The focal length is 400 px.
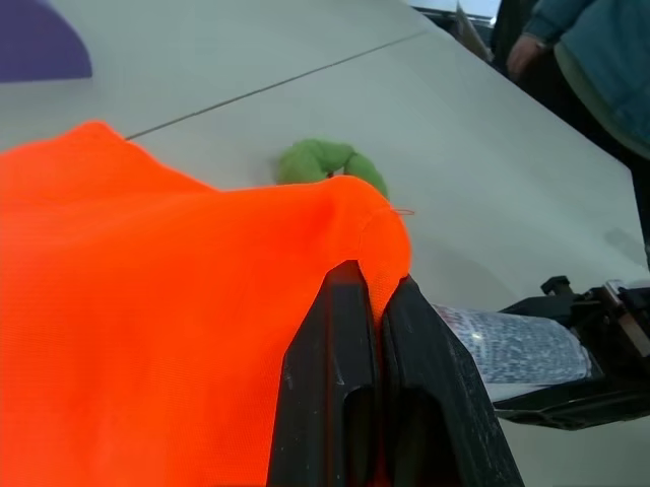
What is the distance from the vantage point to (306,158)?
25.4 cm

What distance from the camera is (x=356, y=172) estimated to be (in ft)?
0.894

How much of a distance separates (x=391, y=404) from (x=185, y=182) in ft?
0.568

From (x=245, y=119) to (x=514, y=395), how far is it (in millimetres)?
247

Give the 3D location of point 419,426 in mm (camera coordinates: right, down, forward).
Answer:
(14, 27, 60)

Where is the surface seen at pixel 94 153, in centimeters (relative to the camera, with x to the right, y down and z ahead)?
(-11.3, -4.6, 19.5)

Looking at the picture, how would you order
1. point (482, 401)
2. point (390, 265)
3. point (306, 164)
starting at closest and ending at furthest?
point (482, 401) → point (390, 265) → point (306, 164)

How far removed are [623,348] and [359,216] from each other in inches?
6.18

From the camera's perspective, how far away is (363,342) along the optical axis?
6.6cm

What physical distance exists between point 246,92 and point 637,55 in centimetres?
74.8

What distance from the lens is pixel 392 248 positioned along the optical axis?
0.274ft

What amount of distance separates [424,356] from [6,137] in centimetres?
24.0

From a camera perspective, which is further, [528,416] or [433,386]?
[528,416]

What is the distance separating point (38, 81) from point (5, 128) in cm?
4.7

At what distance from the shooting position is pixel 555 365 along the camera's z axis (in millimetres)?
153

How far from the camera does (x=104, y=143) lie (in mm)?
202

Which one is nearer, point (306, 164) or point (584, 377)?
point (584, 377)

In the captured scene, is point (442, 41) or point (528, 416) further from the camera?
point (442, 41)

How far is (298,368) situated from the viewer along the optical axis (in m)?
0.064

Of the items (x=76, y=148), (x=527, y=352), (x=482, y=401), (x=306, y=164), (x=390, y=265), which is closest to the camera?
(x=482, y=401)

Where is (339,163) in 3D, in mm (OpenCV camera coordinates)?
(10, -56, 273)

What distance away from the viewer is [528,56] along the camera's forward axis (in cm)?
83.7

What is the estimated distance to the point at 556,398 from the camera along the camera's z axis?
0.162 metres
